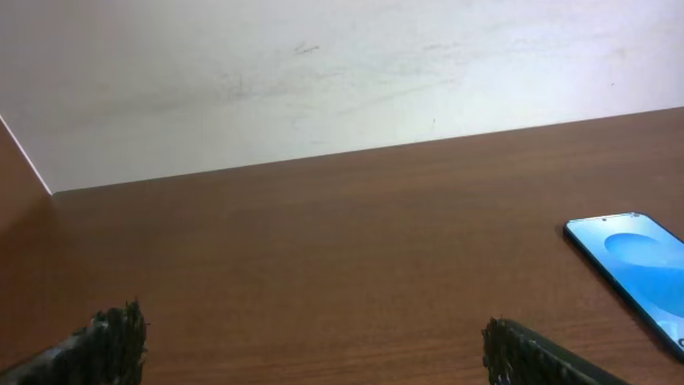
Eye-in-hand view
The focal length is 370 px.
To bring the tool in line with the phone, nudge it right.
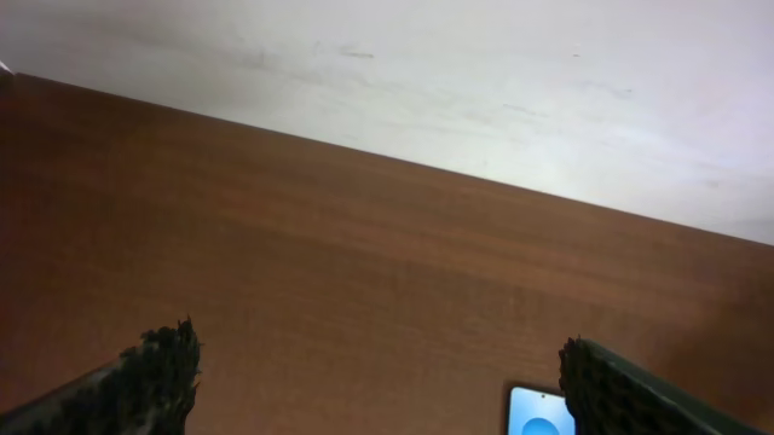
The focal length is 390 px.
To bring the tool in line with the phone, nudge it right.
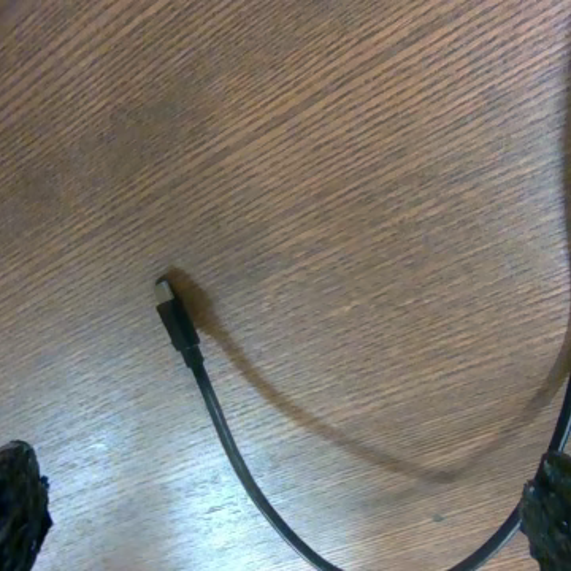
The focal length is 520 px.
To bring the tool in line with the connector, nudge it left.
